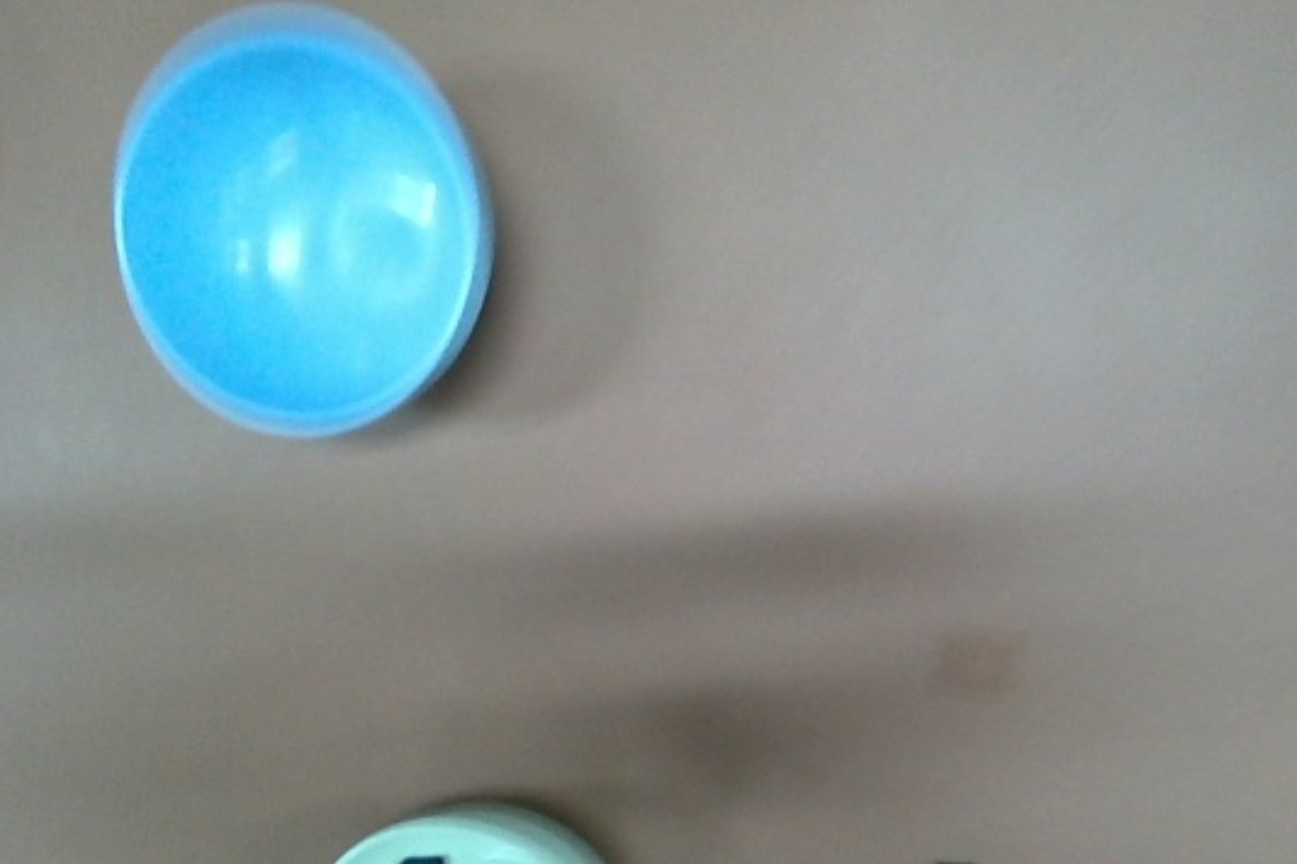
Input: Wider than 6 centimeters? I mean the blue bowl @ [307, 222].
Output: yes
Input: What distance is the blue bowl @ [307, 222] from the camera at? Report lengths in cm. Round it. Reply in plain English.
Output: From the look of it, the blue bowl @ [307, 222] is 35 centimeters from the camera.
